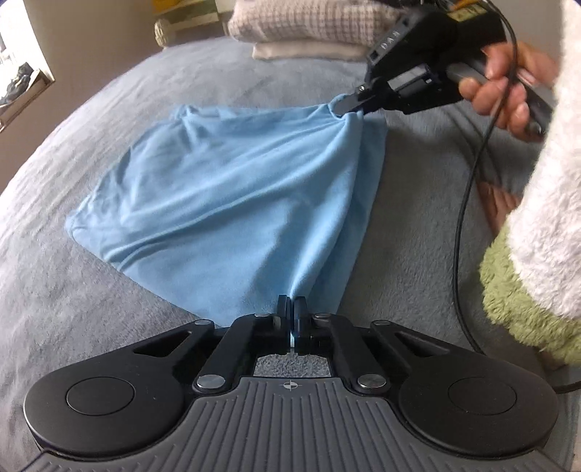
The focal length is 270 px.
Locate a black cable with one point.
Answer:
(465, 203)

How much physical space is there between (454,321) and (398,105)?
0.205 m

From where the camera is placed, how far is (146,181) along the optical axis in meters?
0.248

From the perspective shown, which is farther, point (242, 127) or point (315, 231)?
point (242, 127)

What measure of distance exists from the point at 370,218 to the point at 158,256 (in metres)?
0.176

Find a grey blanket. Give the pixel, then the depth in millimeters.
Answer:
(73, 290), 207 millimeters

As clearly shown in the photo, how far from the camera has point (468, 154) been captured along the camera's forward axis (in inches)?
9.89

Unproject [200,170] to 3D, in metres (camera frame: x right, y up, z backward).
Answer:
(-0.089, 0.069, -0.249)

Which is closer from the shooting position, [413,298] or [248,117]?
[413,298]

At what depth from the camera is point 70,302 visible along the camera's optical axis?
200 mm

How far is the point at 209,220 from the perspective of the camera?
204mm

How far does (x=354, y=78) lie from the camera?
1.169 feet

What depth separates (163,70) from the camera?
55.5 cm

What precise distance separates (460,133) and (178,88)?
494mm

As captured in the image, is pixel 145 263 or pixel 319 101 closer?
pixel 145 263

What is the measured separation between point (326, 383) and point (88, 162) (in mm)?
486

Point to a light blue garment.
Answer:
(232,189)

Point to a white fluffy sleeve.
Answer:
(552, 203)

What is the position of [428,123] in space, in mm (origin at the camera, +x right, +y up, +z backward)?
(166, 144, -282)

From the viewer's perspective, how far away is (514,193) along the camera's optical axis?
0.746ft

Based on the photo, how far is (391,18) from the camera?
31.8cm
